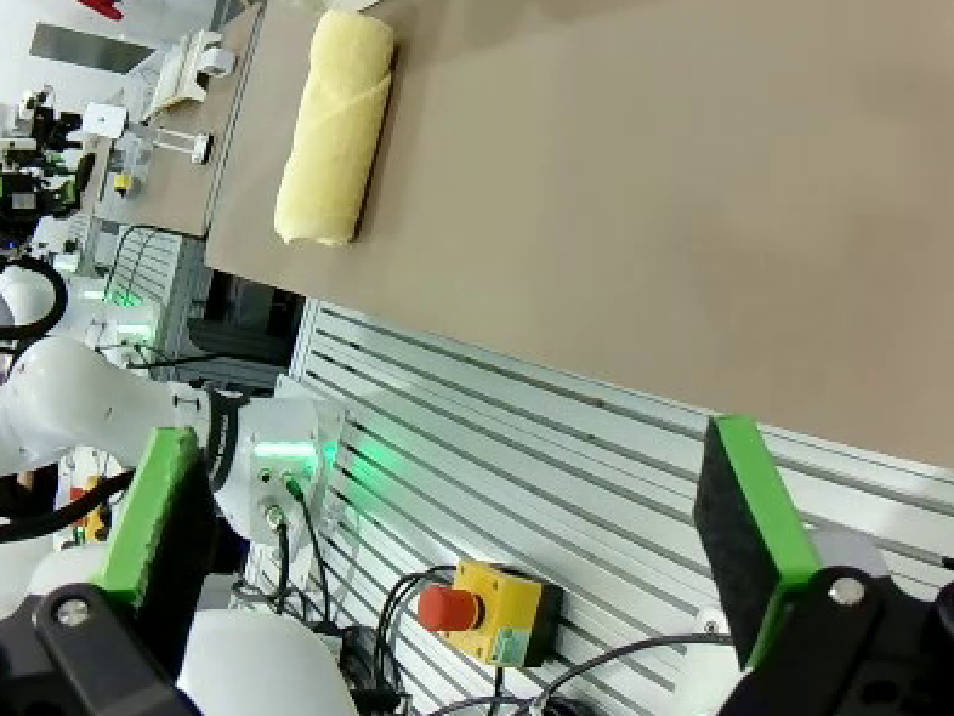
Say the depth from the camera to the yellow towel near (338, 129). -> 30.9 inches.
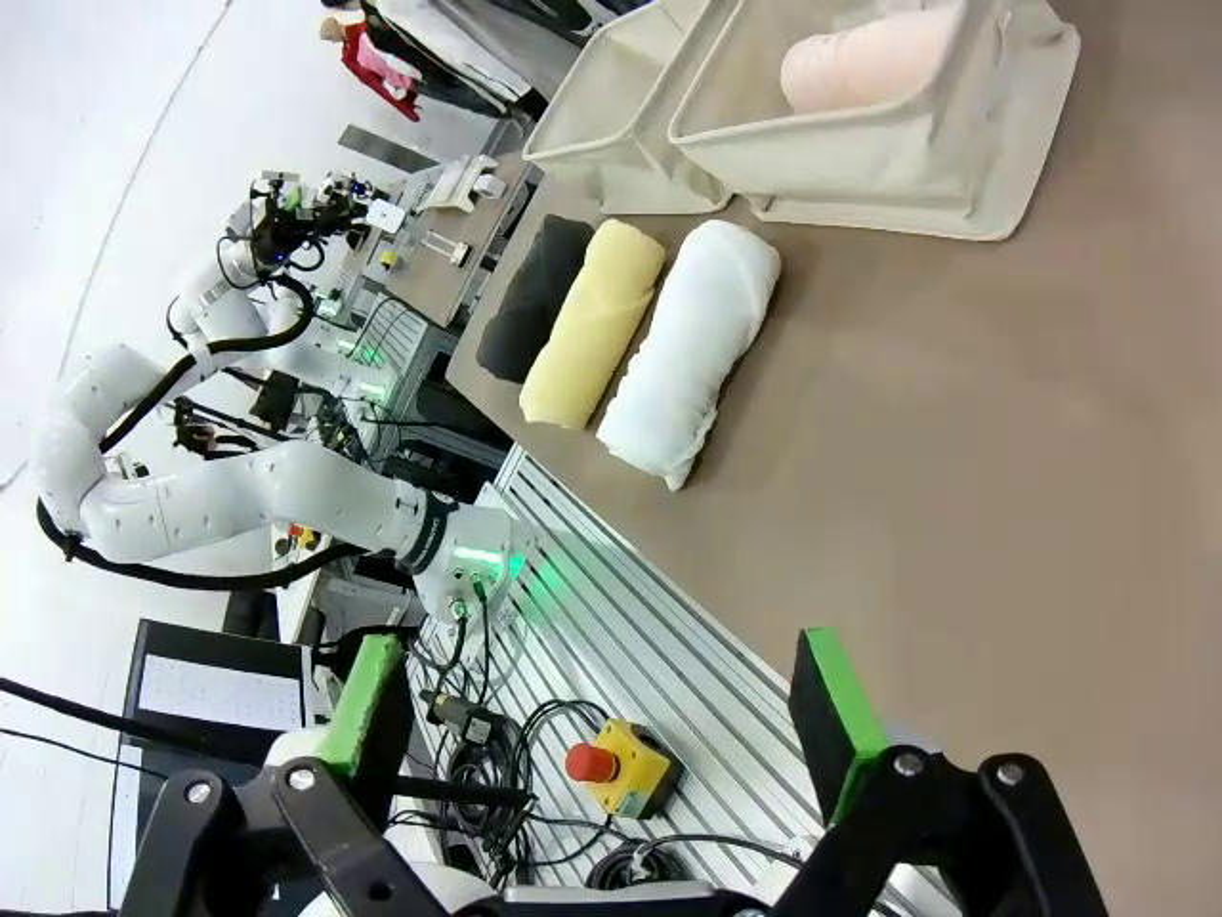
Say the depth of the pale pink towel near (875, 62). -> 17.4 inches.
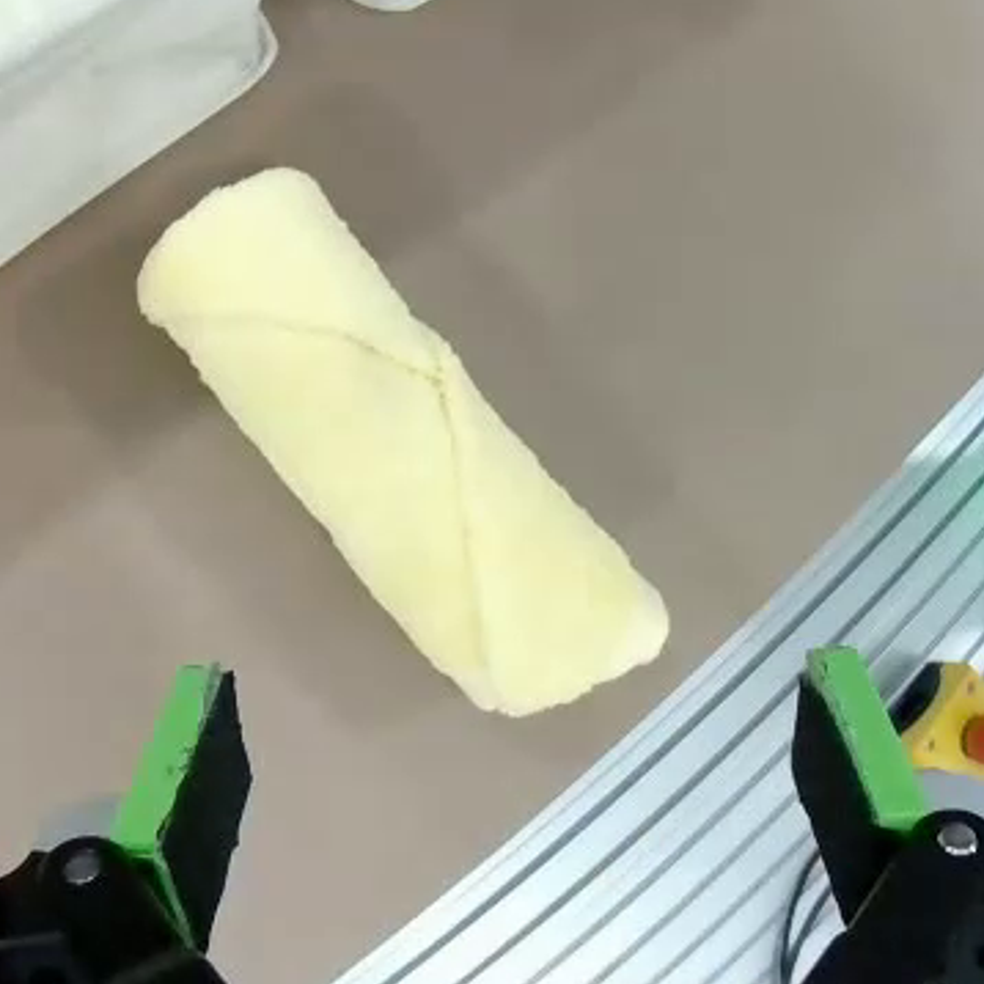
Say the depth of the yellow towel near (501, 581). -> 13.3 inches.
